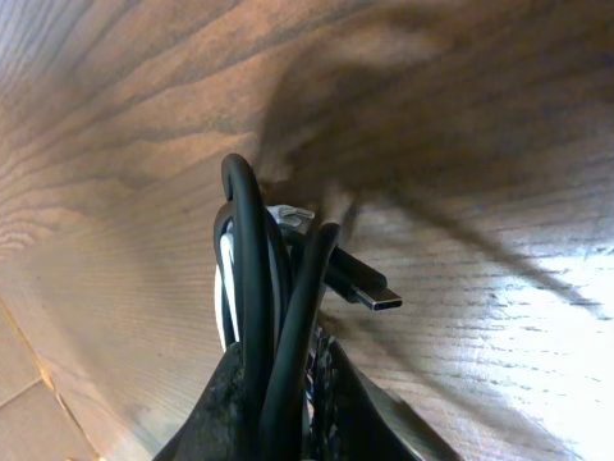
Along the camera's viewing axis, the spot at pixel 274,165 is 0.133 m out.
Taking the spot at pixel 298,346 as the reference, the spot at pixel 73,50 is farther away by 0.103 m.
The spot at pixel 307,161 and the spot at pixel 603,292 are 0.077 m apart.
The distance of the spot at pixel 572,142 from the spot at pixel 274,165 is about 0.079 m.
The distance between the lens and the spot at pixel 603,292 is 0.090 m.
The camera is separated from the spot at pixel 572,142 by 0.082 m.
